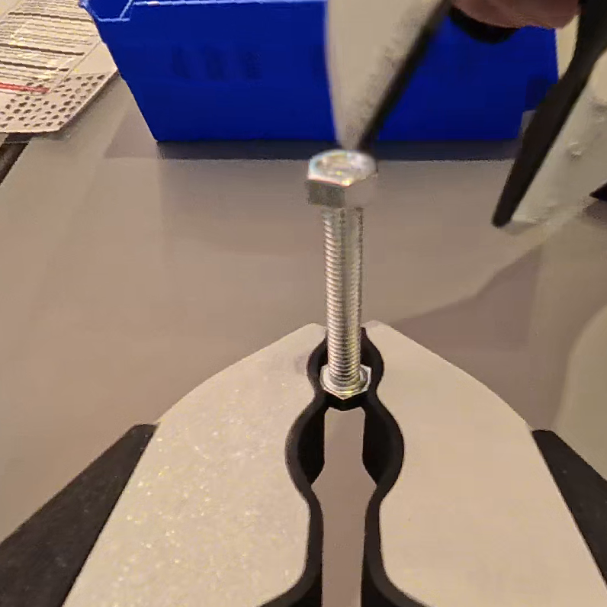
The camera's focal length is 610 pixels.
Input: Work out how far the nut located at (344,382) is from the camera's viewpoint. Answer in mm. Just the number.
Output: 108
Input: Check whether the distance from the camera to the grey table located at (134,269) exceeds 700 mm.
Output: No.
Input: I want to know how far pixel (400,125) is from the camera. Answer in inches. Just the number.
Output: 17.2
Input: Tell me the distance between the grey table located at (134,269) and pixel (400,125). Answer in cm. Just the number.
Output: 20.5
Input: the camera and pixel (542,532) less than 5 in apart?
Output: Yes.
